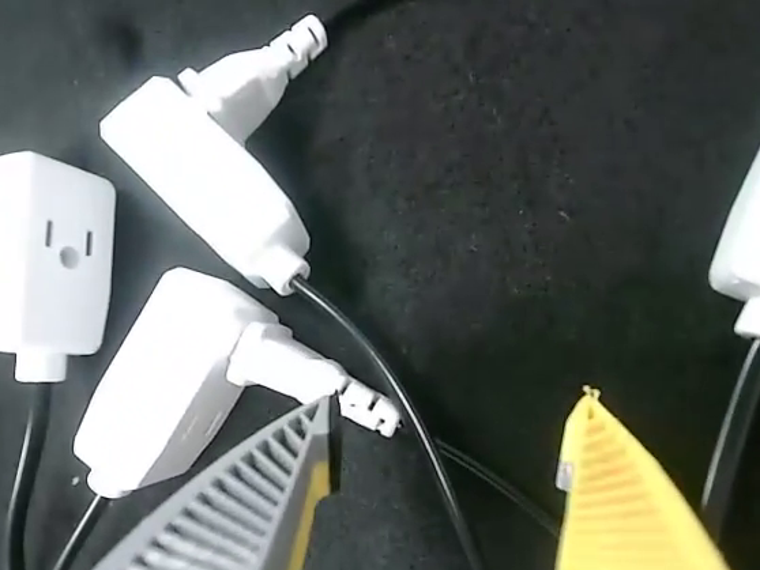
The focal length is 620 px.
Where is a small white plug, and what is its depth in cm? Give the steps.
Pixel: (34, 214)
Opposite edges: (34, 153), (34, 381)
Span in the image = 381 - 153 = 228 px
True span: about 5.6 cm
Depth = focal length * true span / span in the image = 620 * 5.6 / 228 = 15.2 cm
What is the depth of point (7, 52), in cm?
19.4
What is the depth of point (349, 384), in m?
0.14
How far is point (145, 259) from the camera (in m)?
0.17
